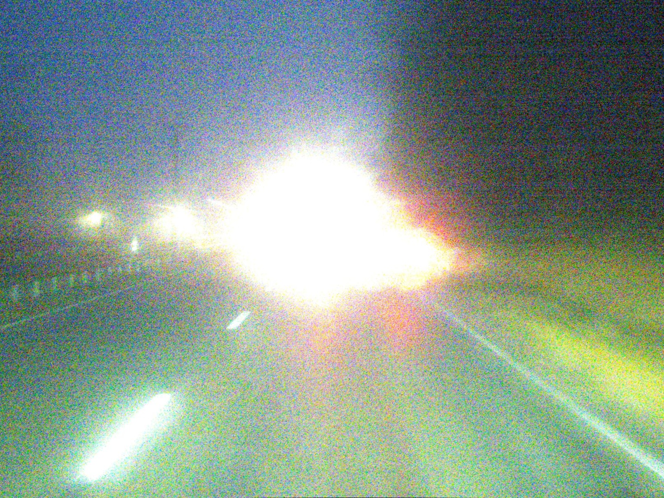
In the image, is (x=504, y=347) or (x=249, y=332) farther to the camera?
(x=249, y=332)

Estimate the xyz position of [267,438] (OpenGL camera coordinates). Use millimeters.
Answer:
(-452, -1323, -10026)

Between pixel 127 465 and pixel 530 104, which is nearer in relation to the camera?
pixel 127 465

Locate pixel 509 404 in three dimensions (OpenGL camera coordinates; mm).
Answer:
(1564, -1357, -12507)

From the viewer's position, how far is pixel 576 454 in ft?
31.7

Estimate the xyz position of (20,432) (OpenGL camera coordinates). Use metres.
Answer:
(-2.31, -1.35, -10.60)

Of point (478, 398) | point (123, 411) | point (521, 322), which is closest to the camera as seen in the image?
point (123, 411)

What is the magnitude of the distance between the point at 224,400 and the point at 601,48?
23.7 metres

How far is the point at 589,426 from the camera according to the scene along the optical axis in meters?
10.9

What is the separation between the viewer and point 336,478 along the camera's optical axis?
849 centimetres

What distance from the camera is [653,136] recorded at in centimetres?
3310

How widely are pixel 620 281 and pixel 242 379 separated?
11220 mm

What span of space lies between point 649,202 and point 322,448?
23.6 metres

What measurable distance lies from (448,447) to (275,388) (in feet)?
11.8

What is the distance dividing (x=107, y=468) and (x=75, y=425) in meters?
1.87

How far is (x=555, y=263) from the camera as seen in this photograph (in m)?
31.8

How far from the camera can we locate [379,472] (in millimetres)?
8595

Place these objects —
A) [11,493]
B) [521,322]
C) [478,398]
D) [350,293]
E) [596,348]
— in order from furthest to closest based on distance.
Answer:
[350,293] > [521,322] > [596,348] > [478,398] > [11,493]

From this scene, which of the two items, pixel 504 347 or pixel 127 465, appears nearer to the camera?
pixel 127 465

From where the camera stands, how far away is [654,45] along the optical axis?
3041cm

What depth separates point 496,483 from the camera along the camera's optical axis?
8.46 m

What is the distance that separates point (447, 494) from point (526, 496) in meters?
0.50

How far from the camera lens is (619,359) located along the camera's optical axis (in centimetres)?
1294
